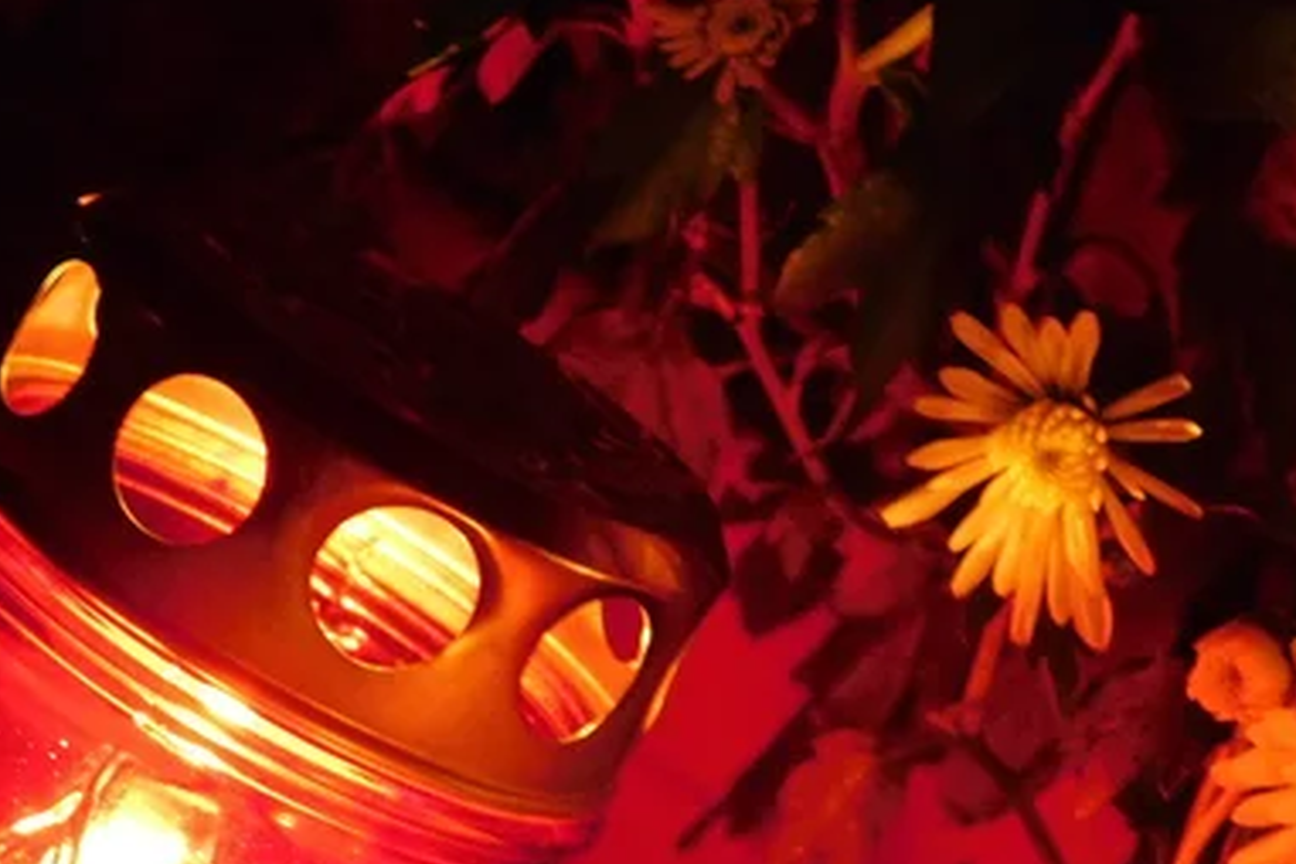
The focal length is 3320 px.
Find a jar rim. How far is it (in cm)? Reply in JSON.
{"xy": [205, 699], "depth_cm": 35.4}
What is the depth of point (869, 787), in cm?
42.7
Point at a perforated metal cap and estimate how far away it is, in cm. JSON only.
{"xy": [280, 471], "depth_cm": 34.4}
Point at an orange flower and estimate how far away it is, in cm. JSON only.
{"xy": [1042, 471], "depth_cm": 36.5}
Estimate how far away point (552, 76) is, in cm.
49.0
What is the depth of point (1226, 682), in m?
0.375
